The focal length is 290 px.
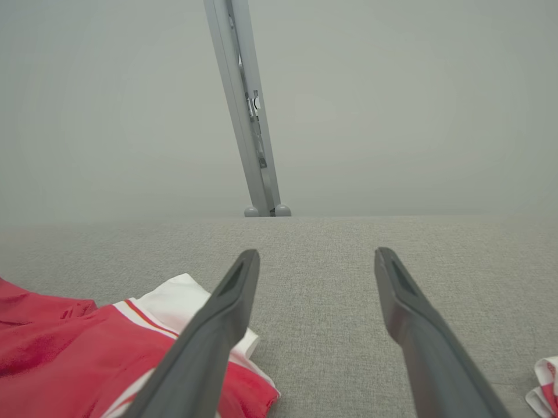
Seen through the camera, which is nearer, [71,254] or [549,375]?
[549,375]

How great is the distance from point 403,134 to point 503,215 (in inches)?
10.93

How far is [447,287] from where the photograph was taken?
0.238m

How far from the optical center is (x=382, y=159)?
0.604 meters

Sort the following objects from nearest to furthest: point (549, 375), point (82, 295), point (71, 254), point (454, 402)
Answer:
1. point (454, 402)
2. point (549, 375)
3. point (82, 295)
4. point (71, 254)

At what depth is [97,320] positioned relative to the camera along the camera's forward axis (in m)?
0.228

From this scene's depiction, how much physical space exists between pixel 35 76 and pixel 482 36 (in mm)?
904

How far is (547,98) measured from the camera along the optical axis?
469 mm

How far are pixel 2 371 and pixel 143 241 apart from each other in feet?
0.692

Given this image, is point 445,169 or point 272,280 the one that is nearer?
point 272,280

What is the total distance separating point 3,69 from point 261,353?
2.882ft

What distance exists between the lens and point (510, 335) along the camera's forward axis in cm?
18.6

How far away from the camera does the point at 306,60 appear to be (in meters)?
0.554

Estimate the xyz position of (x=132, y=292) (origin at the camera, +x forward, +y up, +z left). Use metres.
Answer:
(0.296, -0.084, 0.146)

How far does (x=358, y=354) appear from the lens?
19.3cm

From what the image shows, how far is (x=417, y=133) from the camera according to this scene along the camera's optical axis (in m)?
0.560

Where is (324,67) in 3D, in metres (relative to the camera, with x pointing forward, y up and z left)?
(0.551, 0.265, -0.084)

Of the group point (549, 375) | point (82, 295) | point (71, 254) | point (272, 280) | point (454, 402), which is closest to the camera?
point (454, 402)

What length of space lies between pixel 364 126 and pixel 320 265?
1.285 feet

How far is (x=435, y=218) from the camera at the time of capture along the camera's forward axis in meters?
0.358

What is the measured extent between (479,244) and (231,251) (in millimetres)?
282

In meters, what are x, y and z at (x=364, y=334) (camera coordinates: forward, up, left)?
(0.206, -0.096, -0.064)

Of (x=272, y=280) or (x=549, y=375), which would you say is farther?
(x=272, y=280)
